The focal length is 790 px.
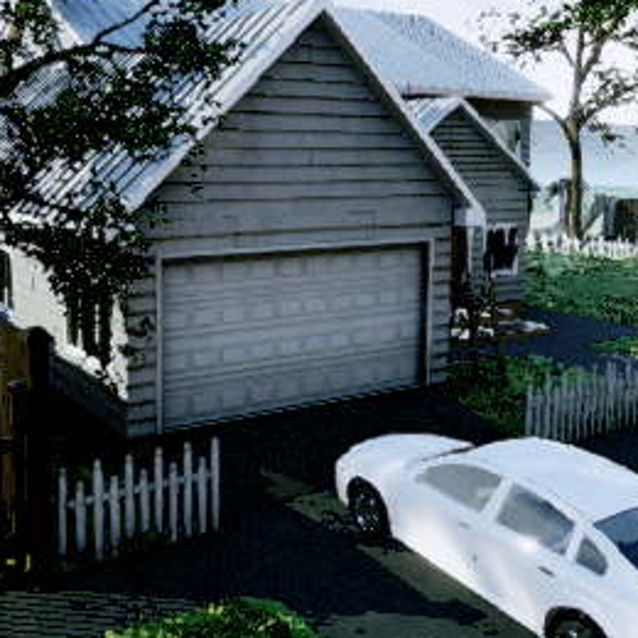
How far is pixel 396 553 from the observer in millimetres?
9434

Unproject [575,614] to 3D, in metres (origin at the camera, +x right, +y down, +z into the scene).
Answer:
(2.10, 2.47, 7.54)

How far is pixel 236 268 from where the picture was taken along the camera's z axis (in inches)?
450

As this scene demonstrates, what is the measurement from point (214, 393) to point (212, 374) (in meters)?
0.30

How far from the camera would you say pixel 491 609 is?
28.0 feet

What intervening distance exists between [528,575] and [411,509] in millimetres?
1498

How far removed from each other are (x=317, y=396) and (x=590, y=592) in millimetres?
5954

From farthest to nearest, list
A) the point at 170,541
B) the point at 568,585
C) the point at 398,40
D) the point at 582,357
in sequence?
1. the point at 398,40
2. the point at 582,357
3. the point at 170,541
4. the point at 568,585

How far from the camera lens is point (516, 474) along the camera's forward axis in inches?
323

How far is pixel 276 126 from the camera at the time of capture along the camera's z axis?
1130 centimetres

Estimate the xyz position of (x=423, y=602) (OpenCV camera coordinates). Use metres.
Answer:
(0.95, 2.79, 8.54)

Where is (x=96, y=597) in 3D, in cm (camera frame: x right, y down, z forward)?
(-229, 278, 799)

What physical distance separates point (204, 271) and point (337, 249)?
7.88 ft

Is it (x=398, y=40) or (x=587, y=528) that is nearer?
(x=587, y=528)

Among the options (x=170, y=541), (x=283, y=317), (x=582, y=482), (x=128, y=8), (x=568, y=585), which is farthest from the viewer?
(x=128, y=8)

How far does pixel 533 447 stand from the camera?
8918 mm

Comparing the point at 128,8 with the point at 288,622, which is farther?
the point at 128,8

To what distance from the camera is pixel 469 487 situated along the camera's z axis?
33.0 feet

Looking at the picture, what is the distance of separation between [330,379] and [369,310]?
1298 mm

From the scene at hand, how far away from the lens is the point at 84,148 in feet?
23.3

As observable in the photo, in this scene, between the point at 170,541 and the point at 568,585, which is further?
the point at 170,541

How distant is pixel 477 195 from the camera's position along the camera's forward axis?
21386mm

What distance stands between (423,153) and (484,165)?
8.85 m
